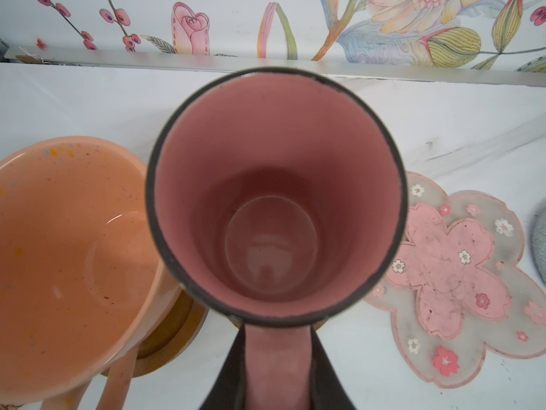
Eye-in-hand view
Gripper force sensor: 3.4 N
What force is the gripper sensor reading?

The gripper force sensor reads 3.4 N.

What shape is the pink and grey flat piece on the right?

It is shaped like a flower with rounded petals.

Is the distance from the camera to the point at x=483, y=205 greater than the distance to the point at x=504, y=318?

yep

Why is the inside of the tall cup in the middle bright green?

It's pink, not green.

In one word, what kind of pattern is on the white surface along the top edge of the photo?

Floral

